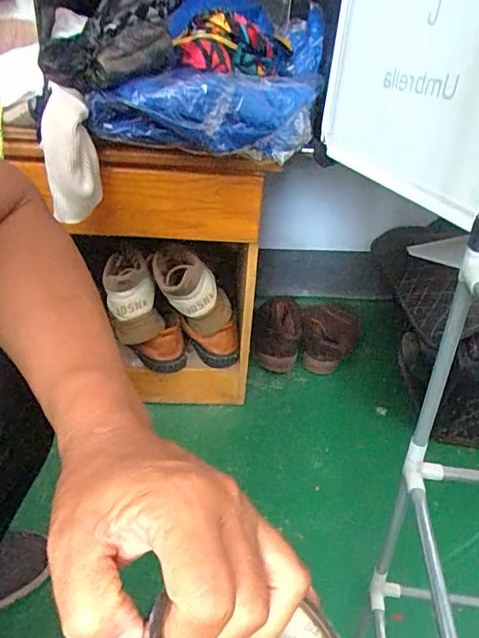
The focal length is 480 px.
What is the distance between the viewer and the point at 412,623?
0.62 m

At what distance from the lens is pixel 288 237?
1301 millimetres

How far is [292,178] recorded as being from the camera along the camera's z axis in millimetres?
1158

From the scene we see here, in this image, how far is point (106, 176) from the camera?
0.71 meters

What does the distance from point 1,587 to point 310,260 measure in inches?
38.48

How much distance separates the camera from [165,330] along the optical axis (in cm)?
86.4

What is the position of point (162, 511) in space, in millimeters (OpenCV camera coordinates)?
(-32, 81, 202)

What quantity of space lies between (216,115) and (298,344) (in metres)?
0.61

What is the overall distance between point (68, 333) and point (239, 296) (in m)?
0.55

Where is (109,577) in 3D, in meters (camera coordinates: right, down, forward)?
(-0.054, 0.108, 0.200)

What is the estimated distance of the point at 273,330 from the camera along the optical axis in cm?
108.0

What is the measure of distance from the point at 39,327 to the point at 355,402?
780mm

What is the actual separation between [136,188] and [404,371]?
599 mm

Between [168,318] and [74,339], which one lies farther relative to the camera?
[168,318]

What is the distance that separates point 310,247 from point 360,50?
624mm

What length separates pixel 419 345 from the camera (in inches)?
35.29

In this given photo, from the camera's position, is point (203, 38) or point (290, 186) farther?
point (290, 186)

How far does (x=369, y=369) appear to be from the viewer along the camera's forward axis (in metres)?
1.00

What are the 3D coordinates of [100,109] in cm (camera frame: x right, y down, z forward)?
(-17.0, -25.7, 59.0)

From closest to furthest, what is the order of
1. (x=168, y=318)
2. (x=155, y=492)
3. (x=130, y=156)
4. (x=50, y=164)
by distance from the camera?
(x=155, y=492) < (x=50, y=164) < (x=130, y=156) < (x=168, y=318)

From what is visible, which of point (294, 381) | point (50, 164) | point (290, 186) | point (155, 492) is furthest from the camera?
point (290, 186)

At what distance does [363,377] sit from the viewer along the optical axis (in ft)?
3.28

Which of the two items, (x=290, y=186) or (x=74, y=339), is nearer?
(x=74, y=339)
